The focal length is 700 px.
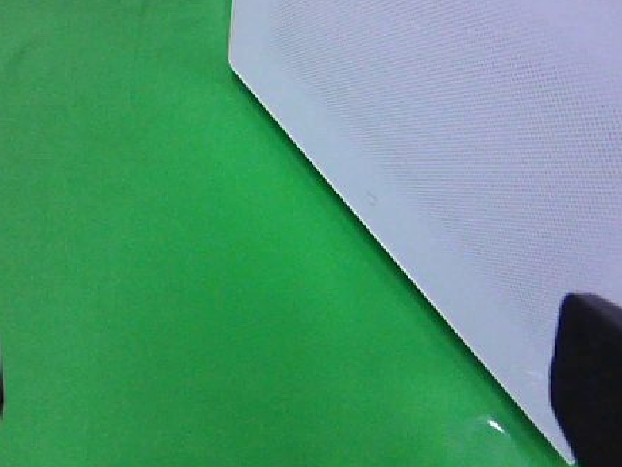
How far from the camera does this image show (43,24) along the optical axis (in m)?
0.536

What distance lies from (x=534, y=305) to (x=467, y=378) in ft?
0.254

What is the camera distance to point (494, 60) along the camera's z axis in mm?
293

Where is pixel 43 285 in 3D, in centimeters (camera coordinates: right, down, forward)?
(-15.3, 3.0, 40.3)

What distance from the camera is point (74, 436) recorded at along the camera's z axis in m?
0.356

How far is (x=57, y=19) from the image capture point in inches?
21.34

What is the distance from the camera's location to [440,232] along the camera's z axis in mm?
376

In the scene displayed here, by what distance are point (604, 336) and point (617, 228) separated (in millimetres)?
186

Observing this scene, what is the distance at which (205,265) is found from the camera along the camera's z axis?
422mm

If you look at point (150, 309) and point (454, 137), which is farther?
point (150, 309)

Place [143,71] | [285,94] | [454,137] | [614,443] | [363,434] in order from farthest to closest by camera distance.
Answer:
[143,71] > [285,94] > [363,434] > [454,137] > [614,443]

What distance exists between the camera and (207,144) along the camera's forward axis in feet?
1.574

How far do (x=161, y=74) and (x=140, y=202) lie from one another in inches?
4.86

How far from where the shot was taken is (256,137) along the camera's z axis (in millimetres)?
488

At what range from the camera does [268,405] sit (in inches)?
14.81

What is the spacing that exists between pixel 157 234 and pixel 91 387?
101 millimetres

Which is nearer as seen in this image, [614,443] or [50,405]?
[614,443]

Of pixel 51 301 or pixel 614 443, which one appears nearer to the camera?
pixel 614 443

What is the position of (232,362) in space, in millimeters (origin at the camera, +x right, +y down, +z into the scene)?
(-43, 69, 388)

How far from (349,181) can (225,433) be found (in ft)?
0.535

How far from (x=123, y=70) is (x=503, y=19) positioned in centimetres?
32.2

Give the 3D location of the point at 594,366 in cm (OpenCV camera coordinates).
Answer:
(4.3, 2.0, 11.2)

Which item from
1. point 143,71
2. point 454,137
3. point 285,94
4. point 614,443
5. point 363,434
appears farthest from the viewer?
point 143,71
